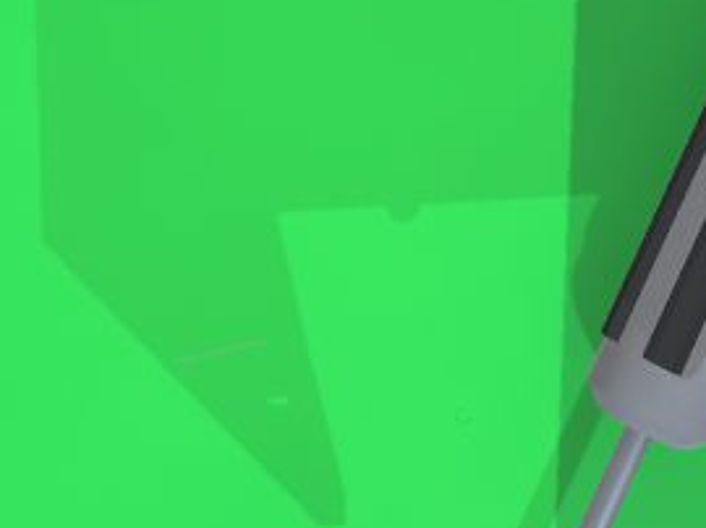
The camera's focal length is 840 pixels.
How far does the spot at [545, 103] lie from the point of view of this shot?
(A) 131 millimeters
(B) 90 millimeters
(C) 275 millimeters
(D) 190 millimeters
A
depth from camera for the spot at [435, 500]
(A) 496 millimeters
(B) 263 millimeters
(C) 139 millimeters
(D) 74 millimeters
C
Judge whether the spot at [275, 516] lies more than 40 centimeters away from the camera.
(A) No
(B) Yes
A
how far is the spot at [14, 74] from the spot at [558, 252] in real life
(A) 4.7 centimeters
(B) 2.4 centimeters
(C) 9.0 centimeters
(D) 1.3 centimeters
C
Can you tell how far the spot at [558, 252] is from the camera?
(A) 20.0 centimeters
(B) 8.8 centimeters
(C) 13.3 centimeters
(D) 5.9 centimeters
C
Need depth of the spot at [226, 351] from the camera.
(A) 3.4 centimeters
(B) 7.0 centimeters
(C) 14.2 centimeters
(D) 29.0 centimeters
C
